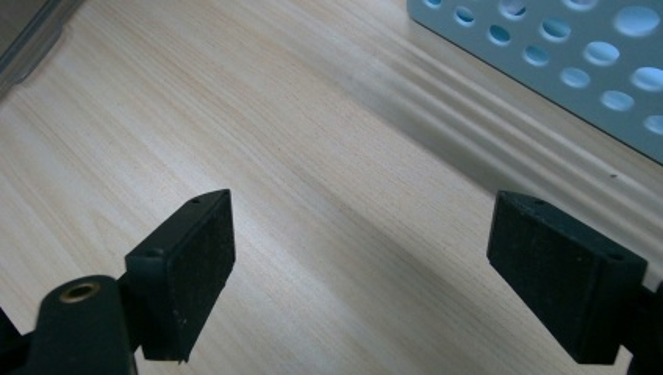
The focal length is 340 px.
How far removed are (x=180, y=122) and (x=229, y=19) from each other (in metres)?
0.059

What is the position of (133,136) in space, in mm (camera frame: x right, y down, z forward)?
(-101, -26, 173)

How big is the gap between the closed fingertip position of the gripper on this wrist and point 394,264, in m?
0.041

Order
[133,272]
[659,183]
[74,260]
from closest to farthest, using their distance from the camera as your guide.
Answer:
[133,272] → [659,183] → [74,260]

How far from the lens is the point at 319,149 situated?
0.505 ft

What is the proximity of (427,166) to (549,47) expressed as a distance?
0.193 ft

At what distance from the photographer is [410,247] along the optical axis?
0.458 feet

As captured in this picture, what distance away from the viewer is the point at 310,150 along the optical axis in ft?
0.508

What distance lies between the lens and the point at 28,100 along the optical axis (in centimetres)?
19.0

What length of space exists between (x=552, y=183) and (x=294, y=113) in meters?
0.113

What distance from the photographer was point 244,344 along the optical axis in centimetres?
14.5

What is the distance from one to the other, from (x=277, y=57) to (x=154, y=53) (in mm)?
70

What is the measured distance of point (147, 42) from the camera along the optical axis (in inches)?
7.19

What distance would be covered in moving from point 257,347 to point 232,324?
15 mm

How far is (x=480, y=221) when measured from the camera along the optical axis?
0.136 m

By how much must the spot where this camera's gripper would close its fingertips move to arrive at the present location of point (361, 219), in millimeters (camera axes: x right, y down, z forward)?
(4, 7, 33)

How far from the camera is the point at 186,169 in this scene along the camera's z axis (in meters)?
0.165

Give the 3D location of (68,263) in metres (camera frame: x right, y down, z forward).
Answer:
(-0.131, 0.038, 0.168)

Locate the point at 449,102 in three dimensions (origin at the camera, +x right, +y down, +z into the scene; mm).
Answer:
(51, -37, 147)

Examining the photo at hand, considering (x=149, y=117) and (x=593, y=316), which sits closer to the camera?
(x=593, y=316)

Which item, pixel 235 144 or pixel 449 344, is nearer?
pixel 449 344

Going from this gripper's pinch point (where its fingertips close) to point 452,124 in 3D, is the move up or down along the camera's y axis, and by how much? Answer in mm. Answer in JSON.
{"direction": "up", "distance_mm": 33}

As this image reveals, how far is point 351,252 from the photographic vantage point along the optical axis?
14.4 centimetres

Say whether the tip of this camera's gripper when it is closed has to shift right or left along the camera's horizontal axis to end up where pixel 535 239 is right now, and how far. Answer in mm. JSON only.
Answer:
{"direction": "right", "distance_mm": 39}

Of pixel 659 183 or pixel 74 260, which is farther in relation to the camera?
pixel 74 260

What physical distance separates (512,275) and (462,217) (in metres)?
0.050

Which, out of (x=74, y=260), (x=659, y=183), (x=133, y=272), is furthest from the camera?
(x=74, y=260)
